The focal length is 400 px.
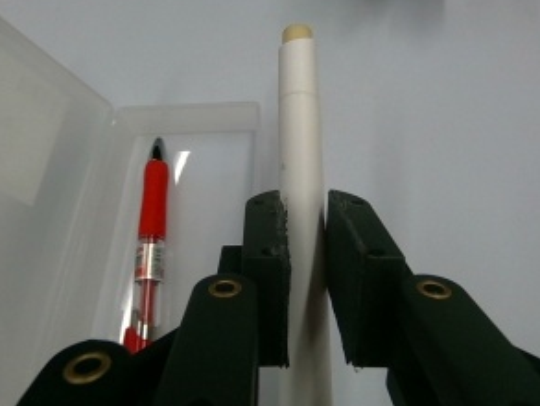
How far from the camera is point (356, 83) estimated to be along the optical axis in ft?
0.70

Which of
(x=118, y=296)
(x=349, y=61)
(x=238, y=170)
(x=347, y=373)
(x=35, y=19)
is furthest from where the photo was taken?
(x=35, y=19)

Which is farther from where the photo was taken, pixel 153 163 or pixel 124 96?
pixel 124 96

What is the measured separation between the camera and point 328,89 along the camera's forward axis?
0.21 meters

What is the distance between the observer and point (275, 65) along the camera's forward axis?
0.23m

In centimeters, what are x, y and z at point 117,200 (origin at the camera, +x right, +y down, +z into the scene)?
(-7.3, -0.1, 19.0)

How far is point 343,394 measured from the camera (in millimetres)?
144

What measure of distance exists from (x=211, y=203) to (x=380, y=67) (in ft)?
0.39

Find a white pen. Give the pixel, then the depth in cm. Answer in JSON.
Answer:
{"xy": [303, 150], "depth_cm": 9.6}

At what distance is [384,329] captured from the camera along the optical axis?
2.86 inches

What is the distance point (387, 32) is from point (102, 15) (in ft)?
0.61

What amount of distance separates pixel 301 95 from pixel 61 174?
0.12m

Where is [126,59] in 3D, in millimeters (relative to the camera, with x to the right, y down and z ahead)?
(-87, -87, 239)

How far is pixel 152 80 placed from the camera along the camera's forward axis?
0.749 feet

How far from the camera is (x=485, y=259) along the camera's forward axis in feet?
0.54

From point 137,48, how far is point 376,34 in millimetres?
144

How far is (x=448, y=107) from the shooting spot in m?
0.20

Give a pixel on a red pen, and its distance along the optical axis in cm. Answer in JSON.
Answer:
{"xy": [152, 218], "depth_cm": 17.2}

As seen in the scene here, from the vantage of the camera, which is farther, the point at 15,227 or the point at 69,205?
the point at 69,205
